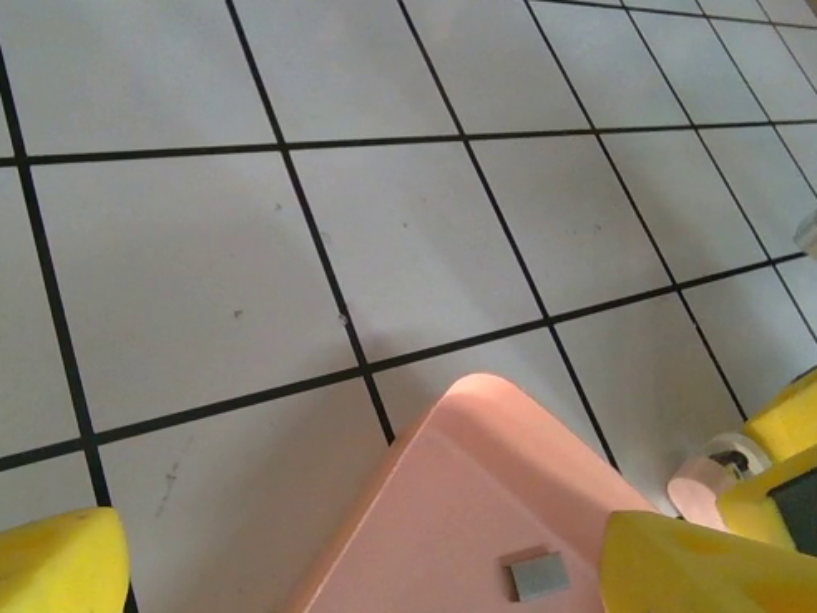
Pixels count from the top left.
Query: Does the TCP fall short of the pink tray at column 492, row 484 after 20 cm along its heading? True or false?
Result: False.
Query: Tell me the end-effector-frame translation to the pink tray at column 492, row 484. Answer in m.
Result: 0.050 m right, then 0.099 m down, then 0.123 m forward.
